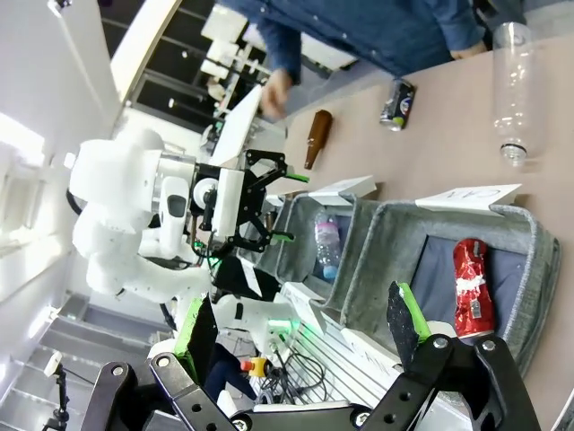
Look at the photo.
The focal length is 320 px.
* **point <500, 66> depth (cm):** 38.8
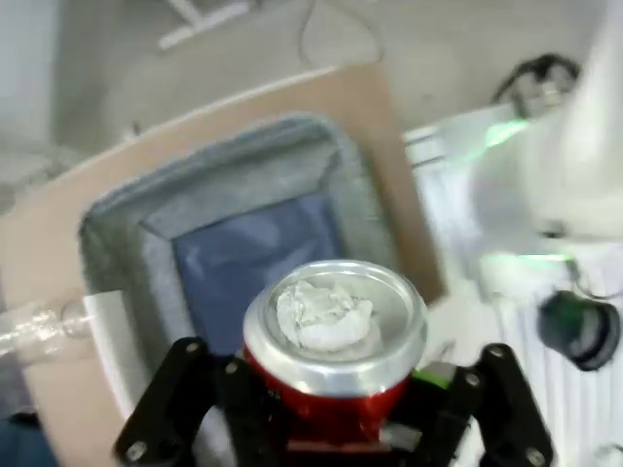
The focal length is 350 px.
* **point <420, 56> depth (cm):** 114.6
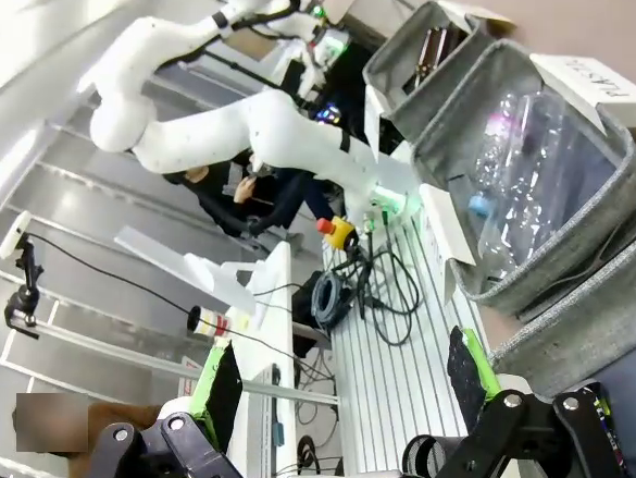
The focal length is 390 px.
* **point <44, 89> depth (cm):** 249.1
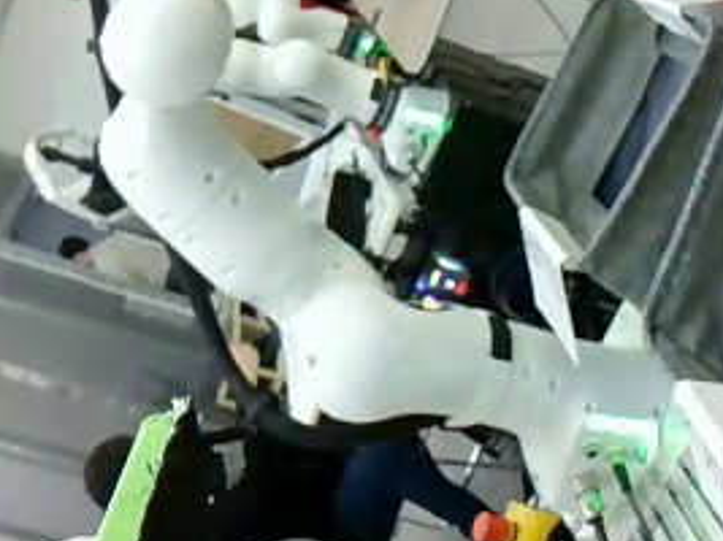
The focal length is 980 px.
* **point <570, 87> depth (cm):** 93.7
